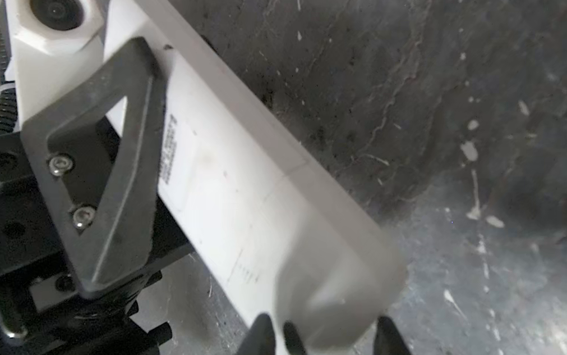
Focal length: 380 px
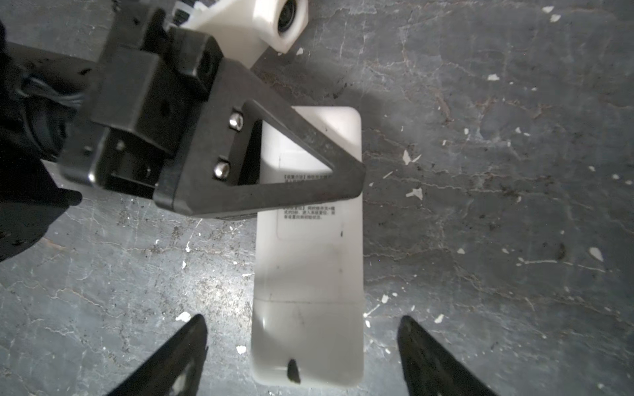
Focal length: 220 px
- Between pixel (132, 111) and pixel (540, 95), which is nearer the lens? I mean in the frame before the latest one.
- pixel (540, 95)
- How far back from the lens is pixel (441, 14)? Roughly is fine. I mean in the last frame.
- 16 cm
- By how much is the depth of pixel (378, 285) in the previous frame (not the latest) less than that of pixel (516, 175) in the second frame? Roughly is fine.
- 6 cm
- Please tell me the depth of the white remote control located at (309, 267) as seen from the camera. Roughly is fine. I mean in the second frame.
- 10 cm
